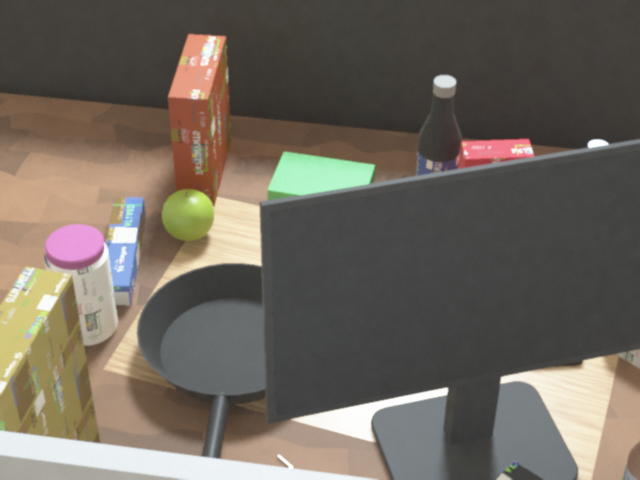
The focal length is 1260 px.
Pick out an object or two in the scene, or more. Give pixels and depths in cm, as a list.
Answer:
- pan (209, 339): 166.1 cm

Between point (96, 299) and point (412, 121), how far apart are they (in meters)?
0.665

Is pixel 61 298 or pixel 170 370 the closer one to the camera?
pixel 61 298

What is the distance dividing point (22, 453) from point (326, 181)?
3.516 ft

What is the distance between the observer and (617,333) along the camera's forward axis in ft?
4.762

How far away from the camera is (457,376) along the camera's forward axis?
142.6 centimetres

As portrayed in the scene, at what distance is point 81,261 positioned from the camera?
1.559m

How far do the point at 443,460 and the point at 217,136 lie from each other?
0.619 metres

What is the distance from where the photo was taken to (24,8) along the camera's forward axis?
2006 mm

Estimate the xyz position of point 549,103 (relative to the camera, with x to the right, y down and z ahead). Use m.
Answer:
(0.359, -0.213, 1.968)

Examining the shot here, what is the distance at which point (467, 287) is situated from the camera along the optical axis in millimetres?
1334

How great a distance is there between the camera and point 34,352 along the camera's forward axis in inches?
50.20

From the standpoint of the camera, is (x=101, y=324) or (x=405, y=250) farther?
(x=101, y=324)

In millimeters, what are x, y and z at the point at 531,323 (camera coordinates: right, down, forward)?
(235, 93, 1400)

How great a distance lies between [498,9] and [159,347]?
715mm

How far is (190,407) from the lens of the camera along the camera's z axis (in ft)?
5.176

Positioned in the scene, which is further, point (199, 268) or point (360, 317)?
point (199, 268)

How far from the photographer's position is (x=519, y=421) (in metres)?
1.551
